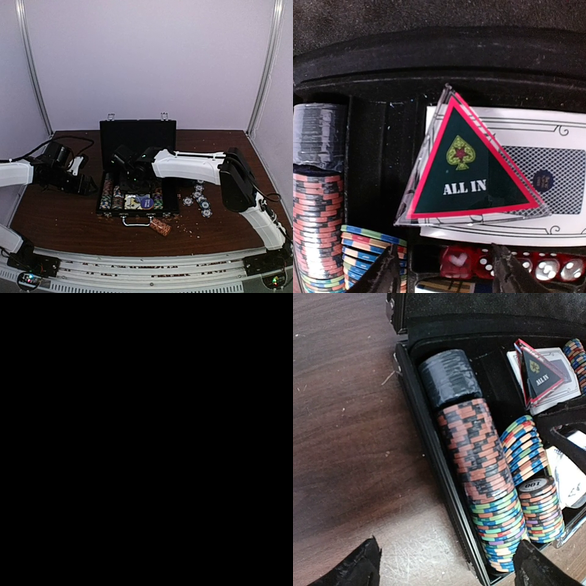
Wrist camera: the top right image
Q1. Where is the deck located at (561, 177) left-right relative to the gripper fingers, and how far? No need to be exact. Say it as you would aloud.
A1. Right: five centimetres.

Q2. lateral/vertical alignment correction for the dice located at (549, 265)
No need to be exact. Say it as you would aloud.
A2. Right: six centimetres, down: one centimetre.

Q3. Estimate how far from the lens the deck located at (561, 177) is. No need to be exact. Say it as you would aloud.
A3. Eight centimetres.

